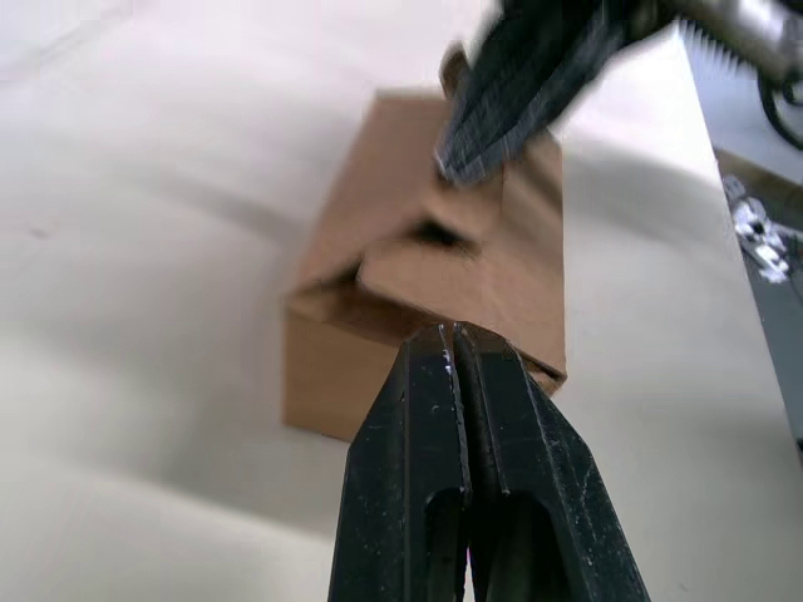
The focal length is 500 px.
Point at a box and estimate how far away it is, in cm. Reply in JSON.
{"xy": [410, 251], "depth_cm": 11.4}
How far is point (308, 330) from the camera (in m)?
0.113
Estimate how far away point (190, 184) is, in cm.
20.8
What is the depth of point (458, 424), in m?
0.064
